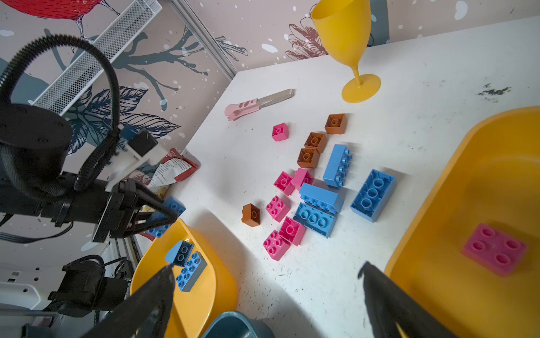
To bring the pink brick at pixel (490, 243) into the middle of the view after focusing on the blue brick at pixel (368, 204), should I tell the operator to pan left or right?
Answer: right
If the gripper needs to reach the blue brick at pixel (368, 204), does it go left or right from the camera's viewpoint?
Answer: right
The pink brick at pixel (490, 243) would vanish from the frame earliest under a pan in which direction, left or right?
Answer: left
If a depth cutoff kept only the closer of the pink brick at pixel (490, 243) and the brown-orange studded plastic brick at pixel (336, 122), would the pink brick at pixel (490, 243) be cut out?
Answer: no
